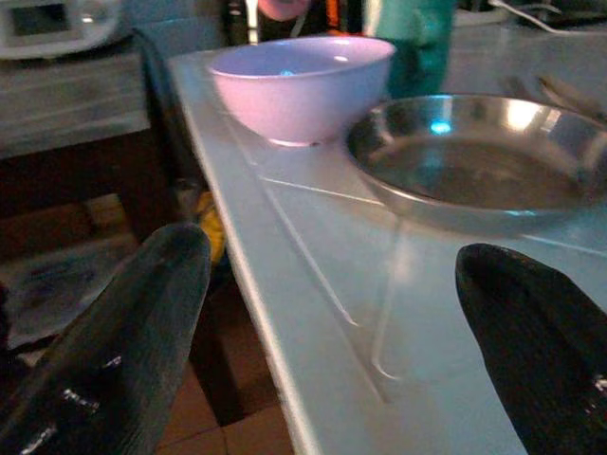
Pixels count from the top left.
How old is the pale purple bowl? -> Can't tell from the photo
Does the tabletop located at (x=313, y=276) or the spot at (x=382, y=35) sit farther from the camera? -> spot at (x=382, y=35)
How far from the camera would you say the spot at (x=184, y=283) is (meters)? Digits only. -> 0.081
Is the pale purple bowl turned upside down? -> No, it's upright
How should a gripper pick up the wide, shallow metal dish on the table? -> Pinch its rim and keep it level
